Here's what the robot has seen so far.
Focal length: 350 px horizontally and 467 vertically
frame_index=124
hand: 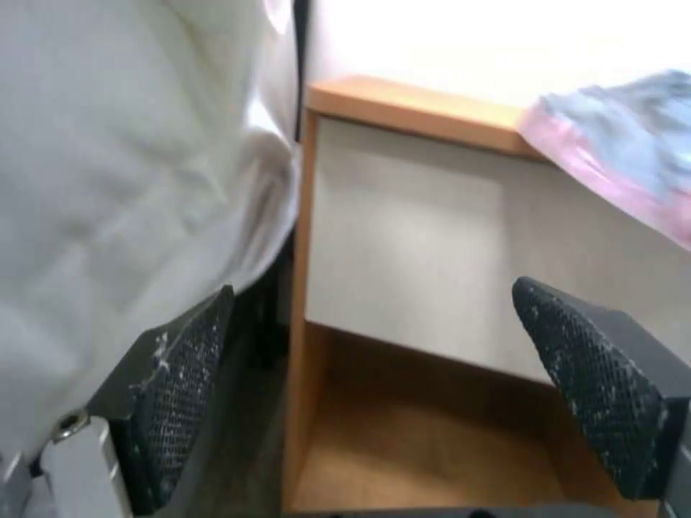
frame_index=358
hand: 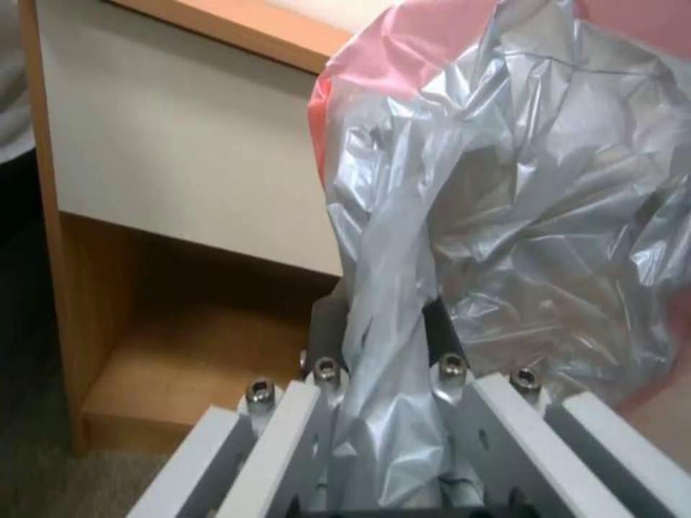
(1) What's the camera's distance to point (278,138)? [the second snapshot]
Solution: 12.7 in.
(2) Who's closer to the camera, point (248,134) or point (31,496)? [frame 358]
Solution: Point (248,134).
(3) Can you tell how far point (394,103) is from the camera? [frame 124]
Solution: 10.6 in.
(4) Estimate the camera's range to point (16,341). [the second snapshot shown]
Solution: 20.4 in.
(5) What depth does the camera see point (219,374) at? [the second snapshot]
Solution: 20.6 in.
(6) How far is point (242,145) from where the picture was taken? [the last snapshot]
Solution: 12.7 in.
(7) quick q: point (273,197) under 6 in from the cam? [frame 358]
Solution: No.
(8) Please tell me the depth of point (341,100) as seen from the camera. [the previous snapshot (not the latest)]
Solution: 10.7 in.
